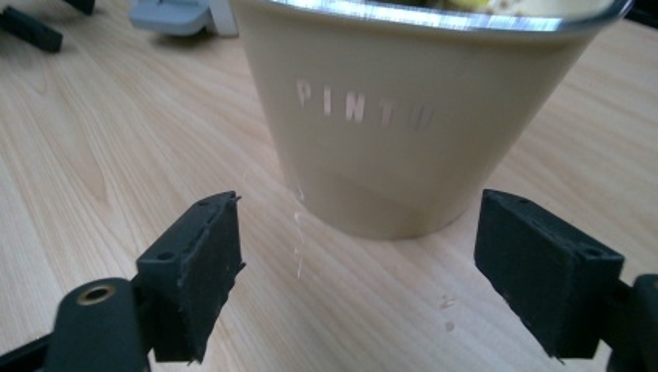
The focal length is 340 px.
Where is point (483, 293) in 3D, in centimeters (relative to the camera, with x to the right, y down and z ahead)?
(8.2, 5.7, 17.7)

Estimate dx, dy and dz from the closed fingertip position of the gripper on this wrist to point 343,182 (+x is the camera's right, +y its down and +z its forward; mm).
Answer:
(-1, -8, 50)

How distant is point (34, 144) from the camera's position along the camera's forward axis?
0.243m

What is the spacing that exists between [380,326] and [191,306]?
12.4 cm

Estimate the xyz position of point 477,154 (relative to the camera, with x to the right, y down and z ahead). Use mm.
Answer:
(62, -13, 141)

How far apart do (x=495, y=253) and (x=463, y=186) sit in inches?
3.20

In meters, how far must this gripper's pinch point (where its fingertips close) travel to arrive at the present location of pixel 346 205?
0.064

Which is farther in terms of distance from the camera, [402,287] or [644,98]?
[644,98]

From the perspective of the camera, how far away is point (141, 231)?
200 mm

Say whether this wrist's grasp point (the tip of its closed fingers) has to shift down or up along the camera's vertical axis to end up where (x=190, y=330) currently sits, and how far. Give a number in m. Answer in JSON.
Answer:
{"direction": "down", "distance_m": 0.022}

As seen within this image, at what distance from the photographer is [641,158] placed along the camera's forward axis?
0.230 m

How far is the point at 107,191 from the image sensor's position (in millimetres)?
218

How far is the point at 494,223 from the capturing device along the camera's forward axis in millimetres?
89

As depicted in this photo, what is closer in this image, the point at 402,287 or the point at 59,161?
the point at 402,287

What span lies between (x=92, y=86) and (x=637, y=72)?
465mm

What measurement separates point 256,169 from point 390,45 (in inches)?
5.83

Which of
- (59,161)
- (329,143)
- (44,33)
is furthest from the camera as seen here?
(44,33)

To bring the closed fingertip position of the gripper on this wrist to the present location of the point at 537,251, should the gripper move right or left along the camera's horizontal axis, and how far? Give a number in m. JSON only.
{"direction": "right", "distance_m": 0.037}

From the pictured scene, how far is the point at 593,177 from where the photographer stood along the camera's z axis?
22.3 centimetres

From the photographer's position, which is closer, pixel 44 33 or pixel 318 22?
pixel 318 22

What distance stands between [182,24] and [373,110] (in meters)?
0.244

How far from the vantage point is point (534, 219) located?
78mm

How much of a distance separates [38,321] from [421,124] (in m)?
0.207

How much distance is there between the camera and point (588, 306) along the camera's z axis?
2.58 inches

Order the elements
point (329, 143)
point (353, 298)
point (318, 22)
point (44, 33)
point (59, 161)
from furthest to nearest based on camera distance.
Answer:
point (44, 33), point (59, 161), point (353, 298), point (329, 143), point (318, 22)

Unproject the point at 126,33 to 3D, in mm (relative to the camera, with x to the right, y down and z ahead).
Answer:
(-204, -154, 338)

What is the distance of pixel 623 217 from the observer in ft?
0.670
